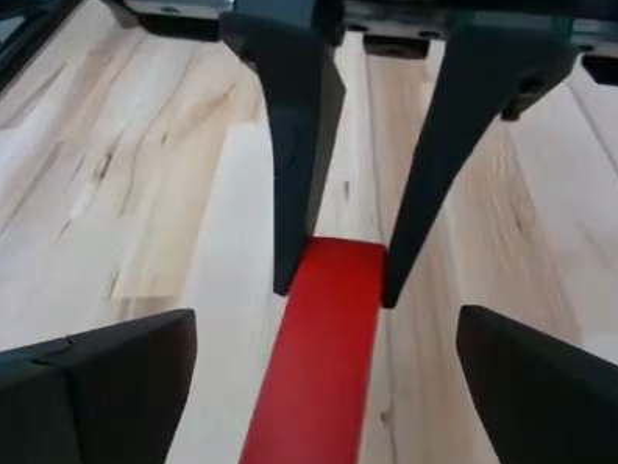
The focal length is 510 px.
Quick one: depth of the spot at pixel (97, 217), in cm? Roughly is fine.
30 cm
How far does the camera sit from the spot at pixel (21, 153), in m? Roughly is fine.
0.36 m
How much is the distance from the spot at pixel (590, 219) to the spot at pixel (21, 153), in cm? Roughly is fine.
37 cm
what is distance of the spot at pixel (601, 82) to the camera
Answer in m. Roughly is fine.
0.17 m
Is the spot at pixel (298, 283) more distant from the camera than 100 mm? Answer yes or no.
yes
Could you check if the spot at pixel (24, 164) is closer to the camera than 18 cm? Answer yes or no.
no
